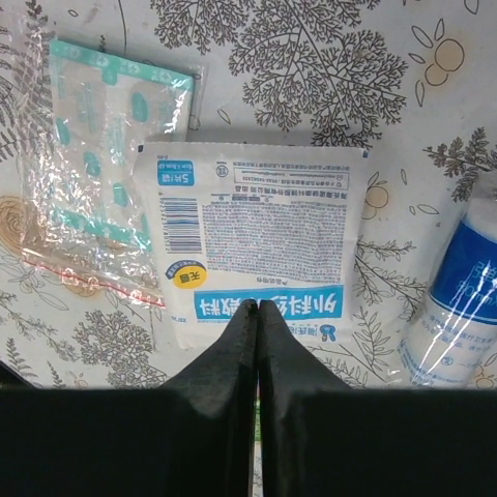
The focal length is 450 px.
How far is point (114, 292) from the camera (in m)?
0.256
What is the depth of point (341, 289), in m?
0.197
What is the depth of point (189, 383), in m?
0.078
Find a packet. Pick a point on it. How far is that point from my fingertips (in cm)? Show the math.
Where the fingertips would meet: pixel (258, 308), depth ≈ 14.9 cm
Packet: pixel (255, 206), depth ≈ 19.0 cm
Ahead = object depth - fingertip depth = 19.0 - 14.9 = 4.1 cm
Right of the fingertips ≈ -0.2 cm
Down from the fingertips ≈ -3.8 cm
Total distance = √(ahead² + right² + down²) = √(4.1² + (-0.2)² + (-3.8)²) = 5.6 cm
